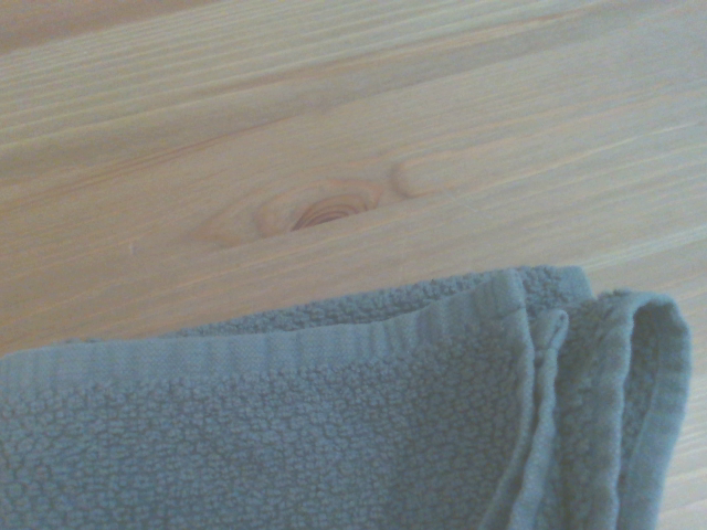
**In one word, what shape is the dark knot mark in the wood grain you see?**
Semicircular

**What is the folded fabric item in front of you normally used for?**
It is normally used for drying things such as hands or dishes.

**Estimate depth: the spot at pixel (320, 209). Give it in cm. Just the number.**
25.1

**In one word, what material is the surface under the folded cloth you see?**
Wood

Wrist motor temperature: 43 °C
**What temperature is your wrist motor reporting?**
43 °C

